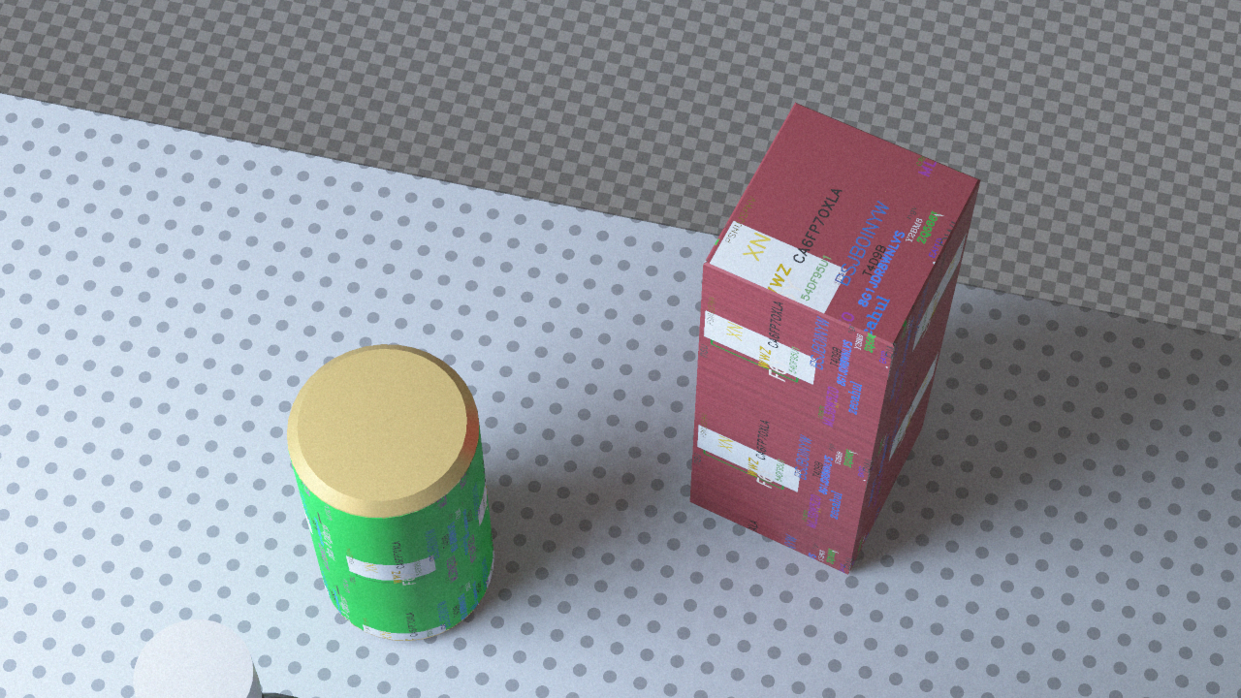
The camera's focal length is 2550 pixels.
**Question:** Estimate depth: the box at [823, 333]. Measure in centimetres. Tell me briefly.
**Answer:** About 82.5 centimeters from the camera.

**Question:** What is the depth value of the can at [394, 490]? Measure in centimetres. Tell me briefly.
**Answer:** Approximately 85.8 centimeters.

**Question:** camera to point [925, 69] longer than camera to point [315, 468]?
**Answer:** Yes

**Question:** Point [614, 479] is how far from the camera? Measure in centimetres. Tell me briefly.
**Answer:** About 99.4 centimeters from the camera.

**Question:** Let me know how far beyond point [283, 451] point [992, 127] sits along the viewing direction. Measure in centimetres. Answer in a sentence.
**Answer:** Point [992, 127] is 94.2 centimeters farther back.

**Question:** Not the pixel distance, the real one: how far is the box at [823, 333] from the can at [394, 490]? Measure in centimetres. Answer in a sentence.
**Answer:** That's roughly 15.5 centimeters.

